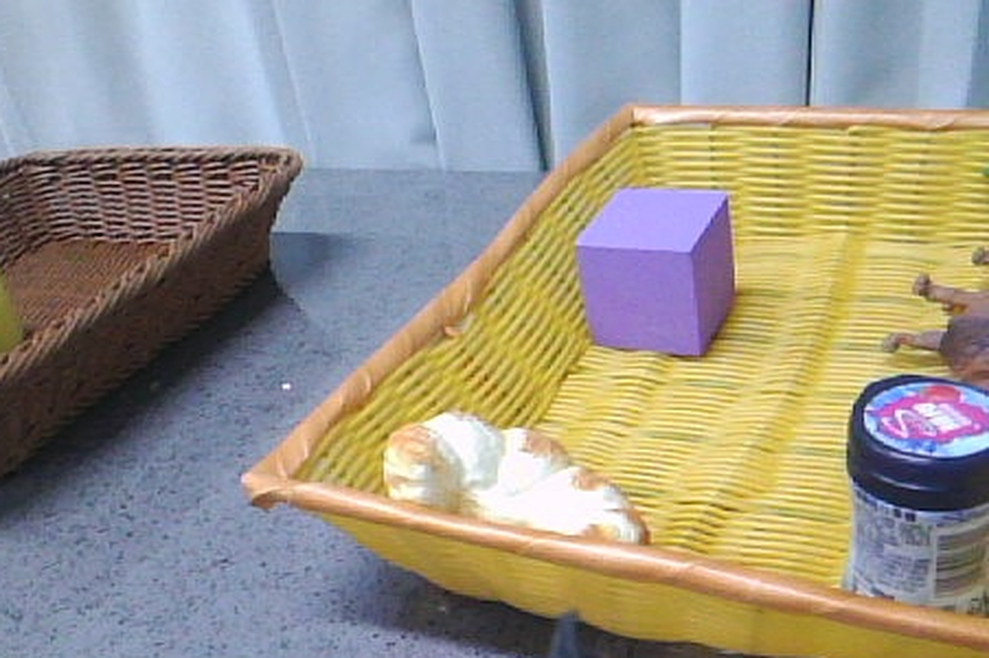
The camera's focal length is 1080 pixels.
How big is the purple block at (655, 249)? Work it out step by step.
Real span ~ 8.2 cm
Edges: (655, 189), (655, 349)
Span in the image = 349 - 189 = 160 px
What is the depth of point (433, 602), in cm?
41.4
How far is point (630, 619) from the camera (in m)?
0.359
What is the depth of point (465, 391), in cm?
48.1
